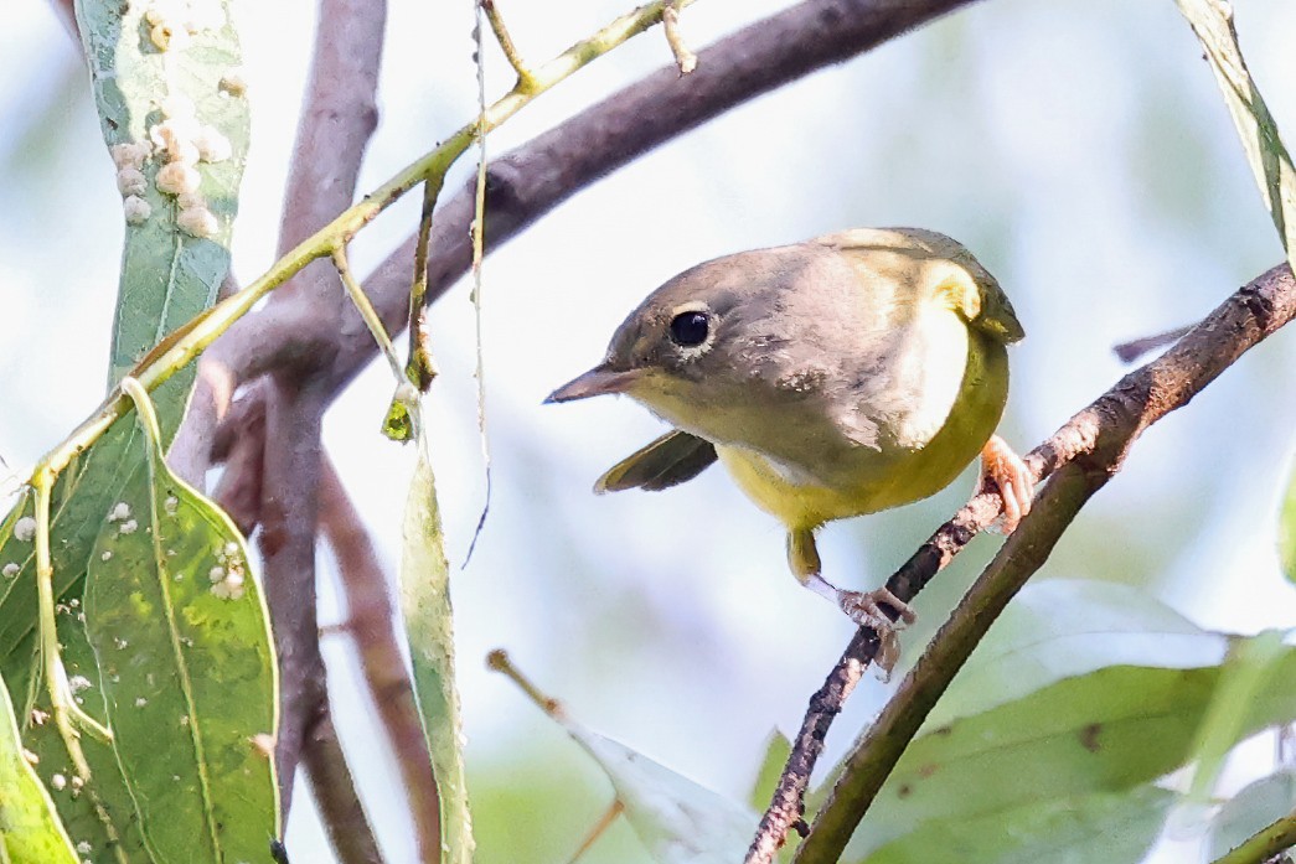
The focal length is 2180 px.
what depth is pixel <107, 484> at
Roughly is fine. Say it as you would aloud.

two hundred eighty-five millimetres

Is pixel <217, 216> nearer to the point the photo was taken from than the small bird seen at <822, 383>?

yes

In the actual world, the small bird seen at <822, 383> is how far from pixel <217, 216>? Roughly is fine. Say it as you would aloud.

one hundred twenty millimetres

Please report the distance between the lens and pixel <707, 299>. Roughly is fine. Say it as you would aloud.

three hundred seventy-five millimetres

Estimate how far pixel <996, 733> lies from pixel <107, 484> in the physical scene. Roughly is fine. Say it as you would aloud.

one hundred forty-two millimetres

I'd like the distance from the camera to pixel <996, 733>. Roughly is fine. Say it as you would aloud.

three hundred forty millimetres

